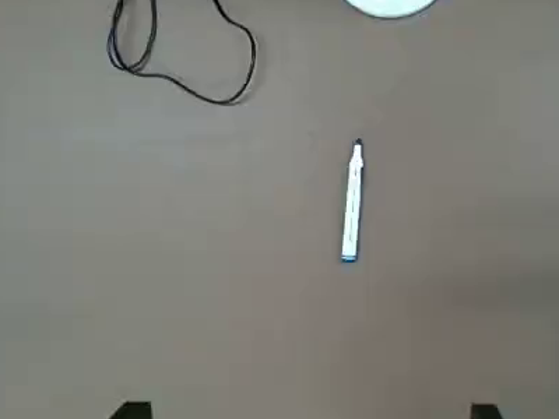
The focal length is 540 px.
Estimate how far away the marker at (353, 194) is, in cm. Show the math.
True span ~ 13.7 cm
Opposite edges: (349, 262), (358, 138)
Span in pixels = sqrt((358 - 349)**2 + (262 - 138)**2) = 124 px
Depth = focal length * true span / span in pixels = 540 * 13.7 / 124 = 59.7 cm
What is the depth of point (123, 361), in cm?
64.2
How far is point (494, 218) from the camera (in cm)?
60.3
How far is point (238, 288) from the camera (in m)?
0.625
